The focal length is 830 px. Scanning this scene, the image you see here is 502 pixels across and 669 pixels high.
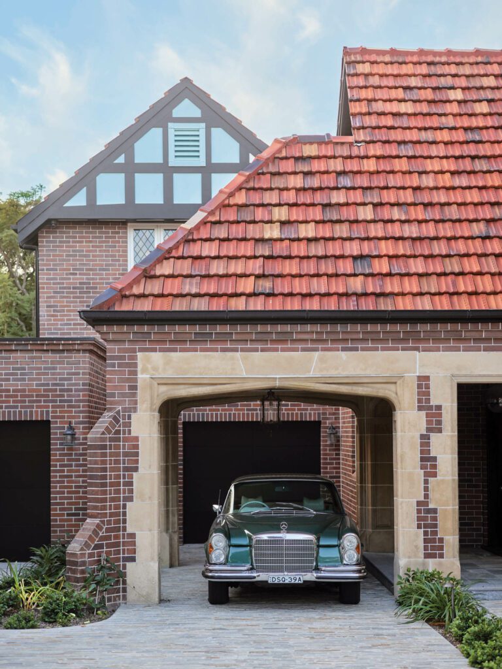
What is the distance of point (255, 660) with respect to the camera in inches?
290

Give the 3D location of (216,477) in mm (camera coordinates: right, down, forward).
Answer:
(-673, 2750, 15906)

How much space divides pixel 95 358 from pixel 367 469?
4892 mm

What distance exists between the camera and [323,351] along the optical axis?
404 inches

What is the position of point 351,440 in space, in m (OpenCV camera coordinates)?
(1.81, 1.89, 14.79)

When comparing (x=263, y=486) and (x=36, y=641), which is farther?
(x=263, y=486)

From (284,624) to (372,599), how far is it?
5.83 feet

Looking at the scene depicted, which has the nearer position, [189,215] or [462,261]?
[462,261]

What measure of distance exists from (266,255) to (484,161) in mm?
3770

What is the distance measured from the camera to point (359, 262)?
10.8 metres

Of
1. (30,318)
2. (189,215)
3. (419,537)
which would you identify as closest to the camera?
(419,537)

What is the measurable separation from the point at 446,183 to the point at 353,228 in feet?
5.47

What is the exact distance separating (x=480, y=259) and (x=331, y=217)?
205 centimetres

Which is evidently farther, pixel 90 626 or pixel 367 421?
pixel 367 421

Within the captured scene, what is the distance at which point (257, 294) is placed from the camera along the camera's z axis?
1037 centimetres

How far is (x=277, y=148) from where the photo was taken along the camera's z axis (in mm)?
12078

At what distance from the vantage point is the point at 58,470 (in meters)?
13.1

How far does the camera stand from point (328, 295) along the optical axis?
1037 cm

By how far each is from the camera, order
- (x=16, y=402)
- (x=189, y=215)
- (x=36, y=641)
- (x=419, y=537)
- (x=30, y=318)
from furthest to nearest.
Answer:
(x=30, y=318) → (x=189, y=215) → (x=16, y=402) → (x=419, y=537) → (x=36, y=641)

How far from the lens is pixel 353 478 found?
14.7 m

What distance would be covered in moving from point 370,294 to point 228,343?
6.22 feet

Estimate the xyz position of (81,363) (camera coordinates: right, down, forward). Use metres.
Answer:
(-2.70, 0.46, 13.13)

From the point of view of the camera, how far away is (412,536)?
10.0 metres
